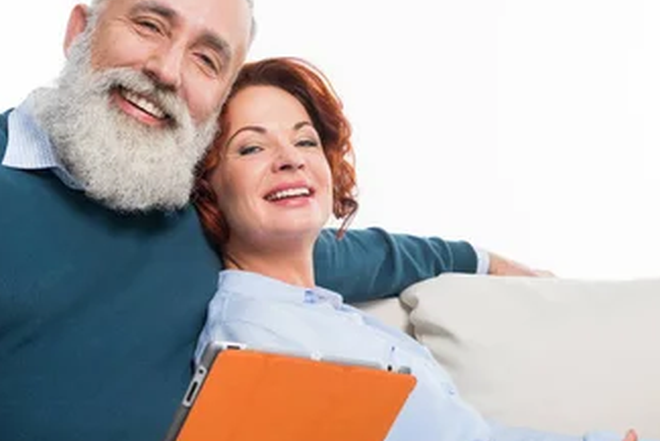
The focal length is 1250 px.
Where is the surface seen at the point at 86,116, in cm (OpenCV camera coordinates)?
(-33, -14, 171)

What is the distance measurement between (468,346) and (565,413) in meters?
0.21

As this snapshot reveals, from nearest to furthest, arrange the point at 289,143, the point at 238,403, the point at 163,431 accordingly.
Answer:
1. the point at 238,403
2. the point at 163,431
3. the point at 289,143

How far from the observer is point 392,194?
314 cm

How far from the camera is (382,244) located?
7.54 feet

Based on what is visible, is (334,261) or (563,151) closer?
(334,261)

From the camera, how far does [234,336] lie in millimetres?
1678

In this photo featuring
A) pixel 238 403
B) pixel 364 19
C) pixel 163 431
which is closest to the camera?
pixel 238 403

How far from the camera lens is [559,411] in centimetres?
214

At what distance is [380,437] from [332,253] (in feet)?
2.80

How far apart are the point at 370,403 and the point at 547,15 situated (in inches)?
86.2

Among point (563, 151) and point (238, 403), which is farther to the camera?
point (563, 151)

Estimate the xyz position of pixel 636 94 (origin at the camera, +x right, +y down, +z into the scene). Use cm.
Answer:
(81, -33, 328)

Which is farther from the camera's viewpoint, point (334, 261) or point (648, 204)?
point (648, 204)

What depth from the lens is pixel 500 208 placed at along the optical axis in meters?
3.22

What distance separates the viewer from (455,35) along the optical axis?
3201mm

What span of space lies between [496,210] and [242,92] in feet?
4.53

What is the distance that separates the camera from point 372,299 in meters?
2.33

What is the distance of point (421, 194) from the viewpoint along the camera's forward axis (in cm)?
316

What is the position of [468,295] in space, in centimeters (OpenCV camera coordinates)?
(25, 14, 227)

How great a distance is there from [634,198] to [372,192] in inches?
28.3

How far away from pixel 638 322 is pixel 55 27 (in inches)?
62.8

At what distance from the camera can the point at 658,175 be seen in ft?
10.8
